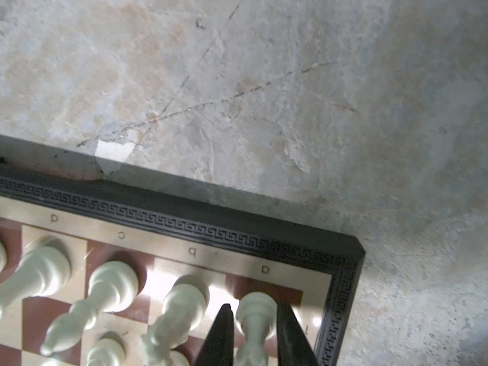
The gap between the jaw tips and the white rook at pixel (254,325) is about 0.4 centimetres.
